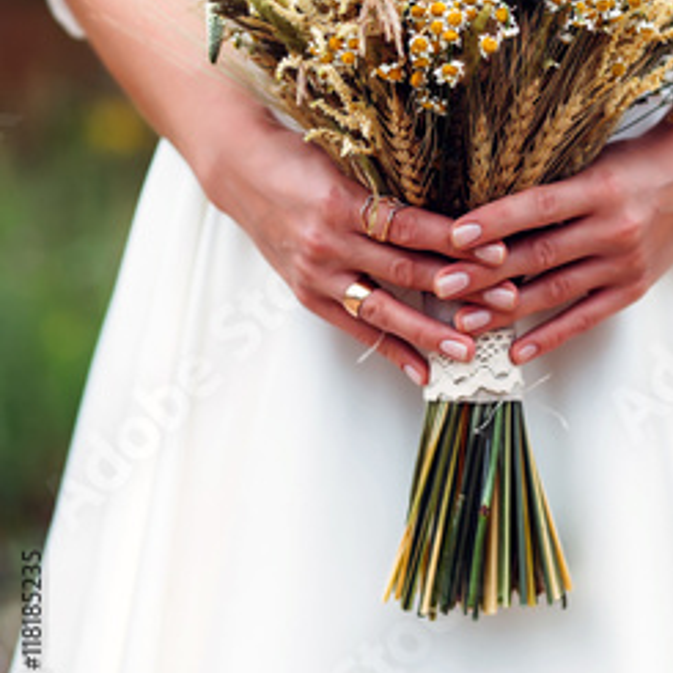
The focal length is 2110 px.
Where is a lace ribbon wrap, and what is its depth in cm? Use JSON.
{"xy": [479, 372], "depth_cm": 98.3}
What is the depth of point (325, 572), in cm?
103.2
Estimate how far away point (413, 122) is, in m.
0.923
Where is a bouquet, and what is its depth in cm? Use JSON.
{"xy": [471, 105], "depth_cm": 91.9}
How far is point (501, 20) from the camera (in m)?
0.888
